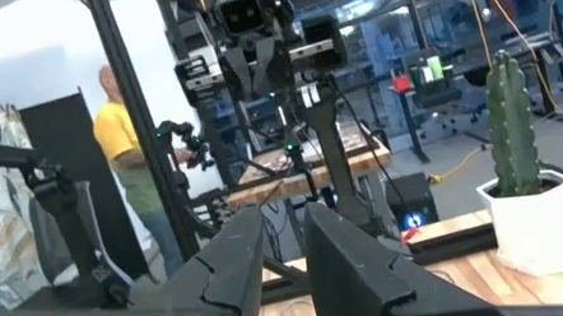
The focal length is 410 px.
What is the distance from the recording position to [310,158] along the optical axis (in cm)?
214.1

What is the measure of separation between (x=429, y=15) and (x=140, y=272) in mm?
3998

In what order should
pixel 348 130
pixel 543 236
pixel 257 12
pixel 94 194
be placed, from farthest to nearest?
1. pixel 94 194
2. pixel 348 130
3. pixel 543 236
4. pixel 257 12

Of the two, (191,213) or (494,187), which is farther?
(191,213)

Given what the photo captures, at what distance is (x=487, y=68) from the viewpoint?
4.390 metres

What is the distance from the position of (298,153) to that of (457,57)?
3.126 m

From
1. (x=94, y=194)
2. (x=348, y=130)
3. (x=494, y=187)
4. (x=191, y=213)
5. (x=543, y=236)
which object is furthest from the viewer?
(x=94, y=194)

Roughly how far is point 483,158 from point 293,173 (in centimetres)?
251.1

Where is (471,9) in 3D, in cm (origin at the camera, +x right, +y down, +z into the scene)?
(206.0, -161.3, 461.3)

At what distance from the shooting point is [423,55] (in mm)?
4327

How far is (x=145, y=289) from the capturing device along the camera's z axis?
329.9 centimetres

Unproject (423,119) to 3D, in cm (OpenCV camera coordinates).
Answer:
(157.1, -43.4, 472.8)

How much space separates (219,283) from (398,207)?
89.50 inches

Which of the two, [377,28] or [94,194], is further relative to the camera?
[377,28]

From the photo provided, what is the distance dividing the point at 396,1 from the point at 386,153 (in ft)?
11.182

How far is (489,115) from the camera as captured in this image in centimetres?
71.3

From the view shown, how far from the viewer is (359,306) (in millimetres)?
72

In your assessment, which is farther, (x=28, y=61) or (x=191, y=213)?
(x=28, y=61)

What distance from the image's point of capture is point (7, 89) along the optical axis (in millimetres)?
3465

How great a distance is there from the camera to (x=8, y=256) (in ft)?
8.488

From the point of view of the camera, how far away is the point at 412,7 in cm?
465.9

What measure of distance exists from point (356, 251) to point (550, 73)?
546.0cm

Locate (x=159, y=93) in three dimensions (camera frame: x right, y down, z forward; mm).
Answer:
(-1195, -631, 3988)
